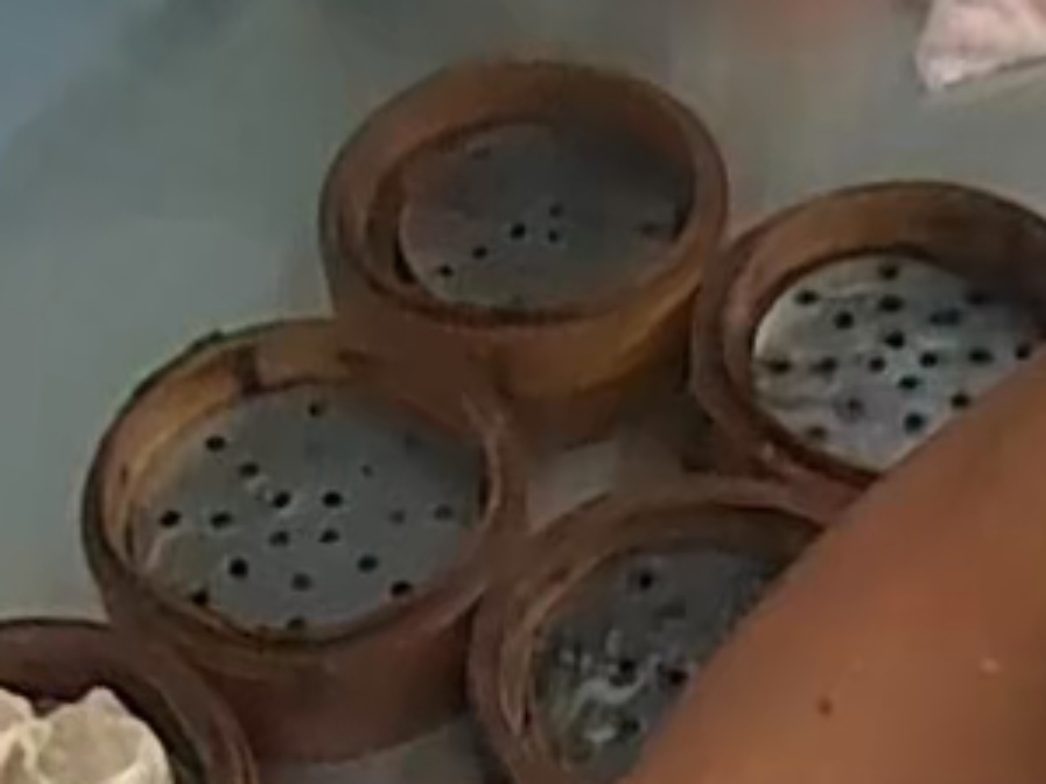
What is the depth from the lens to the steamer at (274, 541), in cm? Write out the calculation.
Edge pixels: (308, 315), (305, 766)
True size parallel to the image plane ≈ 15.0 cm
Size in pixels = √((308 - 305)² + (766 - 315)²) = 451 px
Focal length ≈ 2110 px
Depth = focal length × true size / size in pixels = 2110 × 15.0 / 451 = 70.2 cm
